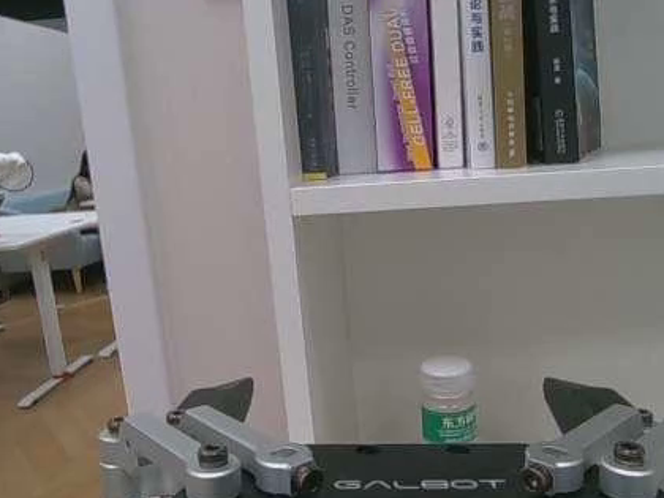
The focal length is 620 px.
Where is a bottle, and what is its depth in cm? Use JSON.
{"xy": [448, 377], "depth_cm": 45.0}
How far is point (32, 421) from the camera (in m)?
2.590
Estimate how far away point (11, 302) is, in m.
4.482
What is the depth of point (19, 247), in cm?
266.7
